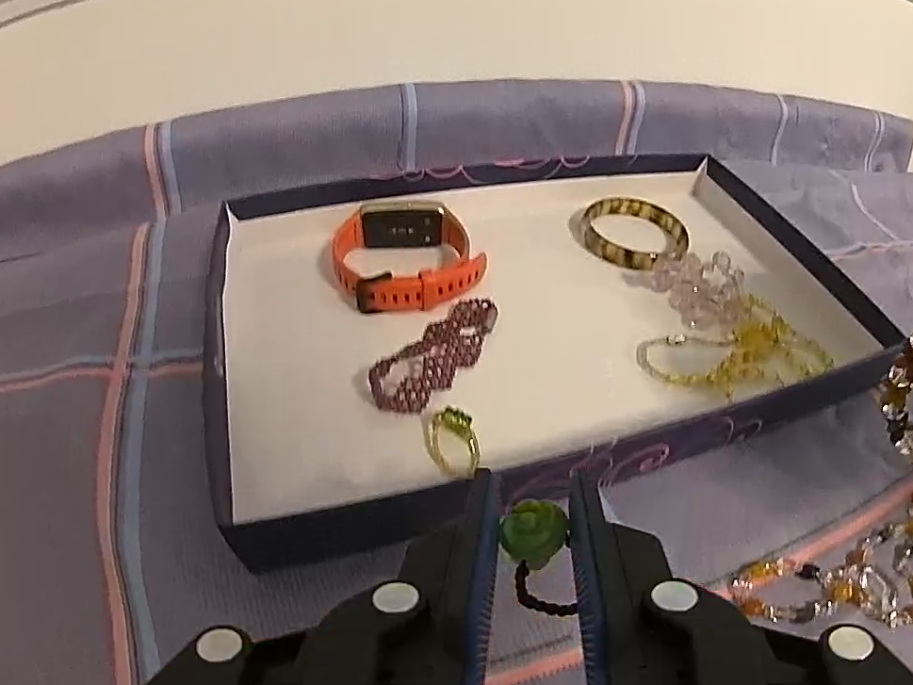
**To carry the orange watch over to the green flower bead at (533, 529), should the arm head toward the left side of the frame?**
no

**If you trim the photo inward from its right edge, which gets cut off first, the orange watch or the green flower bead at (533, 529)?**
the green flower bead

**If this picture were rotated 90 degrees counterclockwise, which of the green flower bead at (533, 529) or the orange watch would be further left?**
the orange watch

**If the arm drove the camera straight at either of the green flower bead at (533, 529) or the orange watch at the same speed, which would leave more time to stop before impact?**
the orange watch

